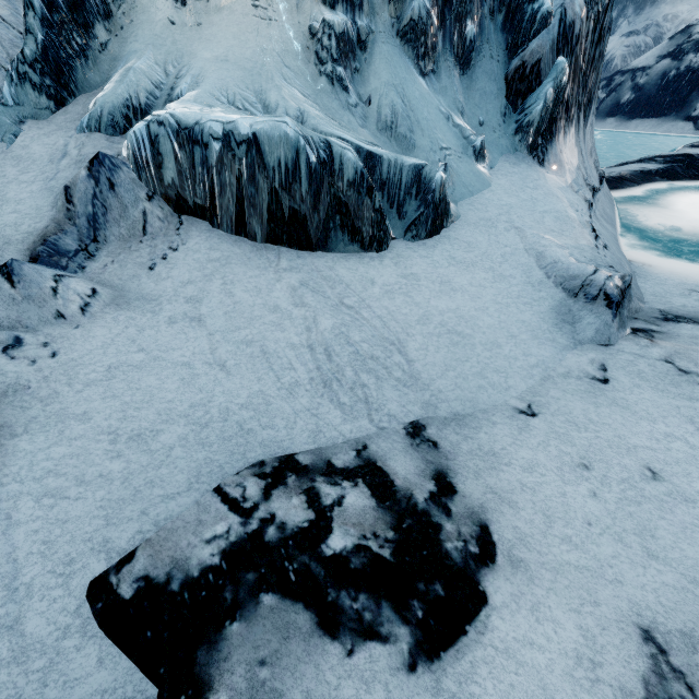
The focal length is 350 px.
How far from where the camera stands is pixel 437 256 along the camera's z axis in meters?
5.54

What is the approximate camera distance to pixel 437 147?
22.9 feet

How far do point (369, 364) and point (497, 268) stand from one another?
3.15 m

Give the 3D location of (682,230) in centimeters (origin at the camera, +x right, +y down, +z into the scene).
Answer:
(984, -351, 1034)

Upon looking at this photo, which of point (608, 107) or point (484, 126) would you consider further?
point (608, 107)

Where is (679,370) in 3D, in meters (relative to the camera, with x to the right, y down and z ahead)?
(4.14, 0.27, 4.38)

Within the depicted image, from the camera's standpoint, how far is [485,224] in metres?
6.49

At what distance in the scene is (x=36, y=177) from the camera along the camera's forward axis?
4.38m

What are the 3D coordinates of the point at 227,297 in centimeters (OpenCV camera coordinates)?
(-145, -62, 415)

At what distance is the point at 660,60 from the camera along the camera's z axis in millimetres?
26953

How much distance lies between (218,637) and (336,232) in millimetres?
4422

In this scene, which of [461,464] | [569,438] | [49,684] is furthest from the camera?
[569,438]

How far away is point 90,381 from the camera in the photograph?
10.3 ft

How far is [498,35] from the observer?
26.7 ft

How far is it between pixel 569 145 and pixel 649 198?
5.82 meters

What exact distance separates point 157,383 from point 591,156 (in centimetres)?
1383

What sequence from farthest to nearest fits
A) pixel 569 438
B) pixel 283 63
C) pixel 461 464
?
1. pixel 283 63
2. pixel 569 438
3. pixel 461 464

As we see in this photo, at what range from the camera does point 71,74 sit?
5.05 m

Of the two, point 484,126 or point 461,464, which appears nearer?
point 461,464

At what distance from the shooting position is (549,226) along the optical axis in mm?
6898

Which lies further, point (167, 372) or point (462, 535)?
point (167, 372)

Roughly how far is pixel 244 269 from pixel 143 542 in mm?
3090

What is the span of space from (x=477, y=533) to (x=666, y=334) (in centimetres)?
456
